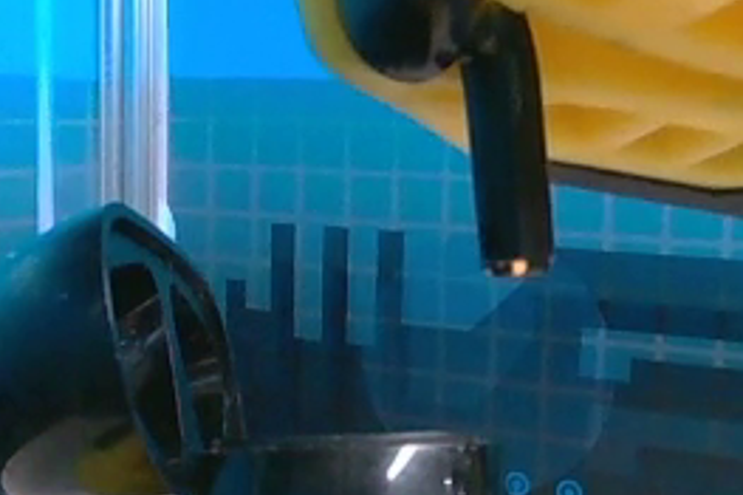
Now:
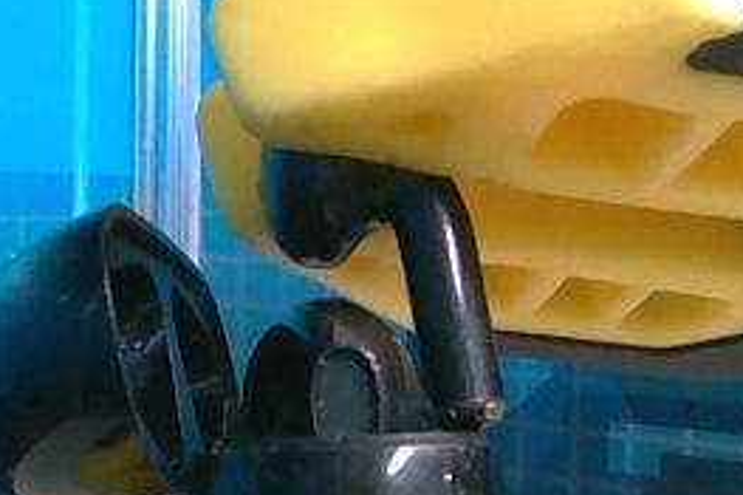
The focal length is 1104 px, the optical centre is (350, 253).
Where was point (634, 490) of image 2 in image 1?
[605, 396]
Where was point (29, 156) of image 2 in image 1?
out of view
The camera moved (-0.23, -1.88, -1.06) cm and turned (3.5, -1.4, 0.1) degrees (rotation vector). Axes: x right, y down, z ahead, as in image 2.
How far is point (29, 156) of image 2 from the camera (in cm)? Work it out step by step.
In image 1: out of view, so can't triangulate
Estimated depth ≈ 75.1 cm
